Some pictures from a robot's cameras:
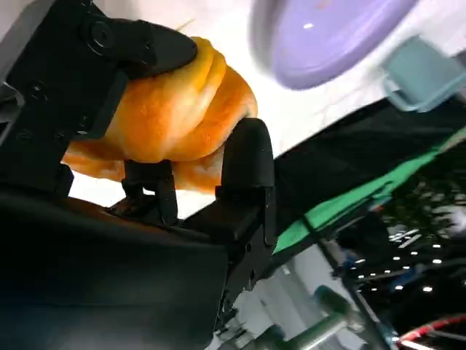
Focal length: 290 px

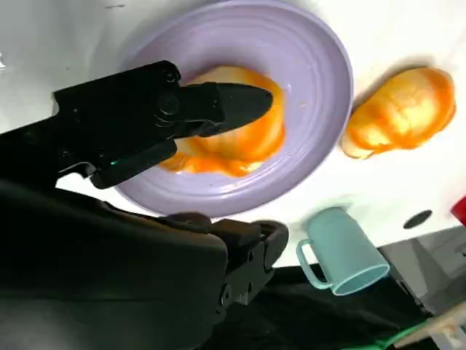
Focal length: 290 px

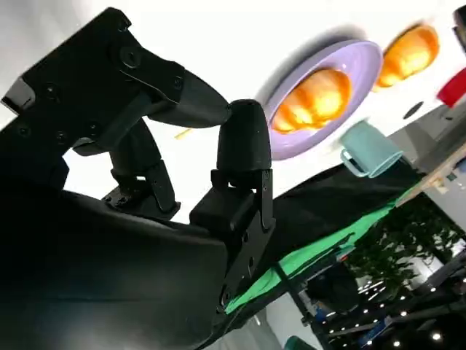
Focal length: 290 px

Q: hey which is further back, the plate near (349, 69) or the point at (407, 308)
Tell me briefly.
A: That would be the point at (407, 308).
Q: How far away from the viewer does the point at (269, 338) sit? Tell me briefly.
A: Its depth is about 168.3 cm.
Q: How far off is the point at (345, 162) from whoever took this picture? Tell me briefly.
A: 56.3 cm or so.
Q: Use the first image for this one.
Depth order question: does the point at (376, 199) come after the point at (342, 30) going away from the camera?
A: Yep.
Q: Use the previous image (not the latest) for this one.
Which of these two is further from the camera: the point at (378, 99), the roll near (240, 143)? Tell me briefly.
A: The more distant is the point at (378, 99).
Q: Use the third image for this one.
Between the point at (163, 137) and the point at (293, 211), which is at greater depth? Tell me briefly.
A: The point at (293, 211).
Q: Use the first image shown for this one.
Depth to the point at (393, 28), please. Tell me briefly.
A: Roughly 32.2 cm.
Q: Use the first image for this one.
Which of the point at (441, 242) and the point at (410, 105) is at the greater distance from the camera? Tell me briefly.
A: The point at (441, 242) is deeper.
